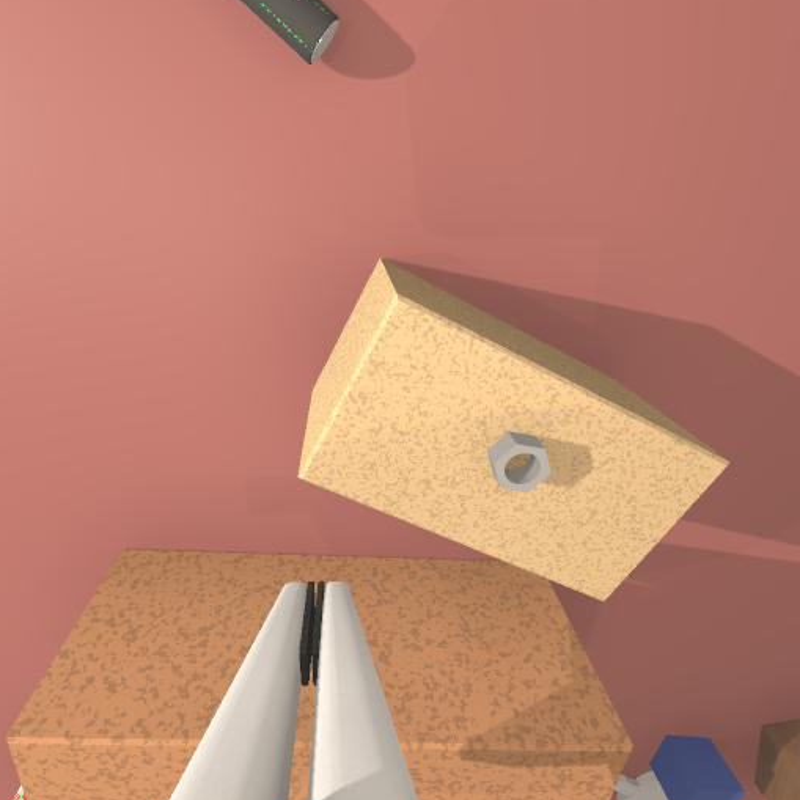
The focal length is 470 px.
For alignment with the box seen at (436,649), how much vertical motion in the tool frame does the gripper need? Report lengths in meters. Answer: 0.027 m down
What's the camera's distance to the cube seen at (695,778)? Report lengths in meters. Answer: 0.184 m
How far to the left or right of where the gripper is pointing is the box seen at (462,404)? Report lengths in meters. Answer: 0.029 m to the right
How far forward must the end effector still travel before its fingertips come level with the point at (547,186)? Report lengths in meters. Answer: 0.037 m
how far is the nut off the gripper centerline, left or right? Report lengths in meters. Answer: 0.042 m to the right
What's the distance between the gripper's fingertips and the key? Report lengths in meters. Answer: 0.214 m
